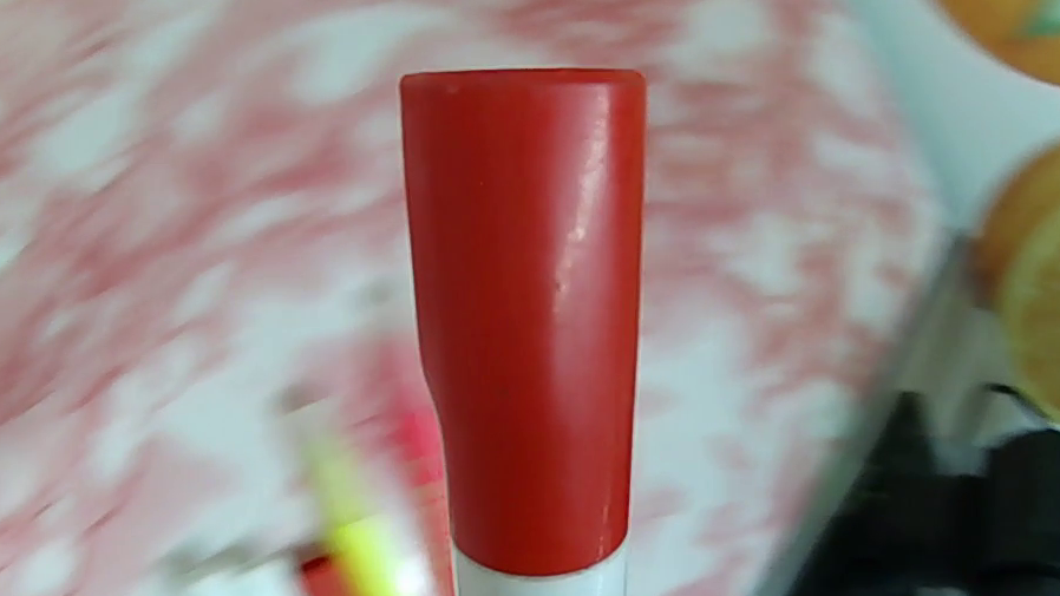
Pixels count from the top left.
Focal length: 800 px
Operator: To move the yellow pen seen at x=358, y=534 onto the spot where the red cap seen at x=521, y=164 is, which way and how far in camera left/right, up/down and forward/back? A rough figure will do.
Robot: 5 cm to the right / 6 cm up / 17 cm back.
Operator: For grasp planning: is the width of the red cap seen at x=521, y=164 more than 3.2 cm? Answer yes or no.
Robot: No.
